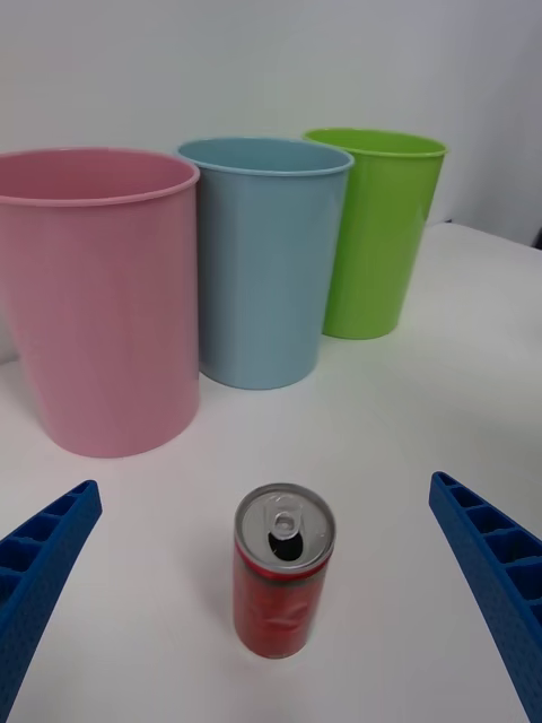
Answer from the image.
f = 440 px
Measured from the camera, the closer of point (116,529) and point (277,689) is point (277,689).
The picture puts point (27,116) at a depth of 41 centimetres.
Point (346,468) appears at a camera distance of 39 centimetres.
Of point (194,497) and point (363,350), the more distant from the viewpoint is point (363,350).
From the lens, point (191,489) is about 37 centimetres away.
